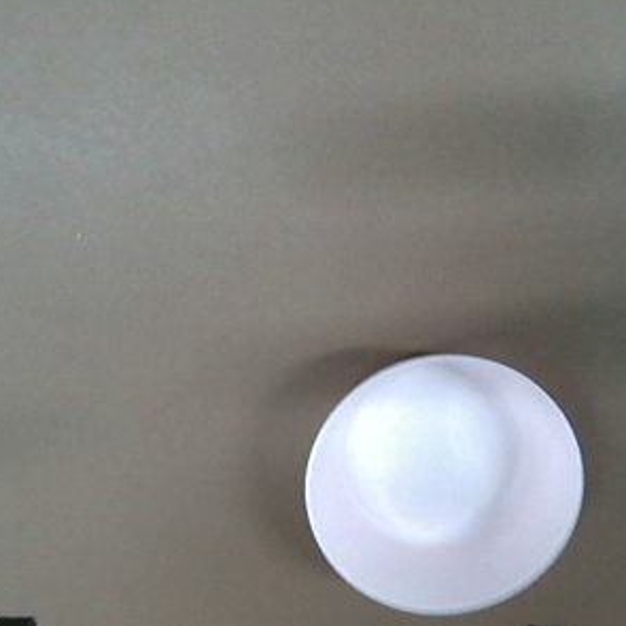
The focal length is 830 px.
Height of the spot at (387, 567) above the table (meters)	0.024
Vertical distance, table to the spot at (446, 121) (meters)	0.000
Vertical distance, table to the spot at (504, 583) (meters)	0.037
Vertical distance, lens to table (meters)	0.371
